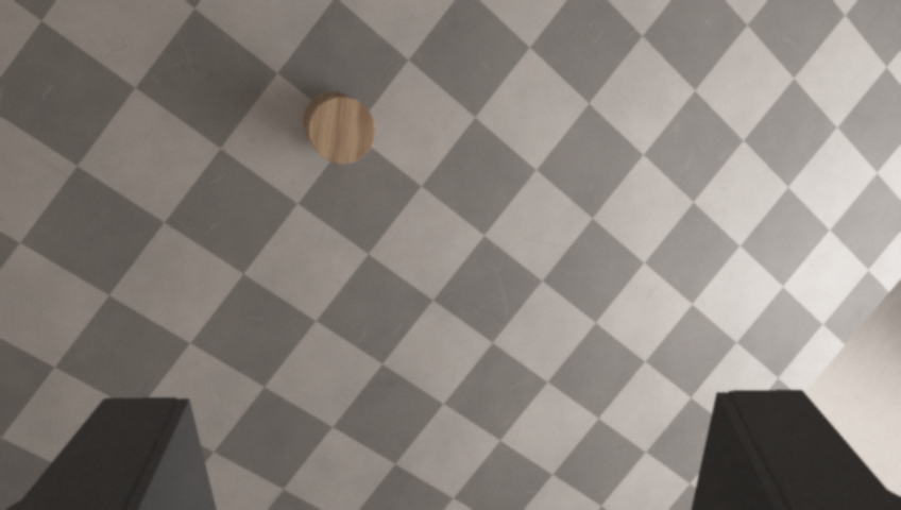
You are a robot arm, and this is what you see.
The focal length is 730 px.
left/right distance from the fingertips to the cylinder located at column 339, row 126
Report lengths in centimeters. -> Left: 5.3 centimeters
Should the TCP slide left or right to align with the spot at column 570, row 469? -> Right
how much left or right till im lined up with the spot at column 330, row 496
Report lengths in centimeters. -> Left: 7.4 centimeters
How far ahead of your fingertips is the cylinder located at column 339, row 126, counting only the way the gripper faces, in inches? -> 10.8 inches
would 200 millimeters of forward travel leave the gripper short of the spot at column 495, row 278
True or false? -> True
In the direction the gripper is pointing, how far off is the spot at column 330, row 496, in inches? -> 10.1 inches
